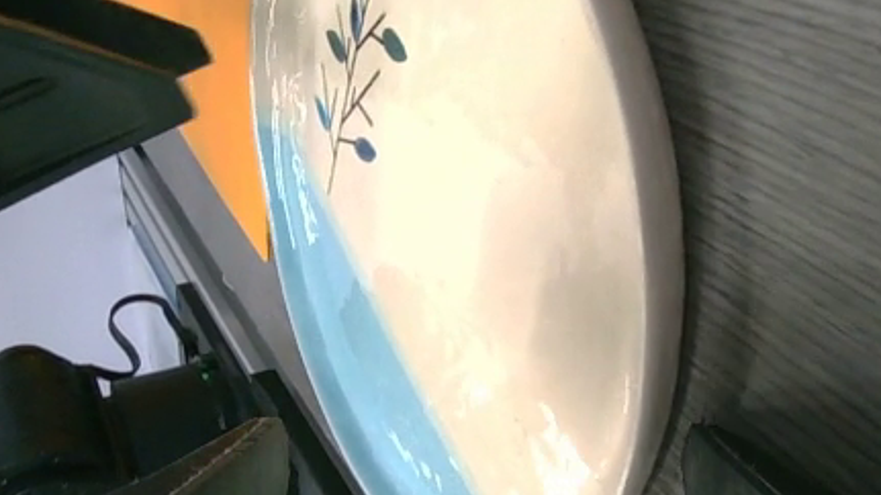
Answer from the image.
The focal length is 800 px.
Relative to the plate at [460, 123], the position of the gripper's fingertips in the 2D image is lower.
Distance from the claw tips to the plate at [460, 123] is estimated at 7.8 centimeters.
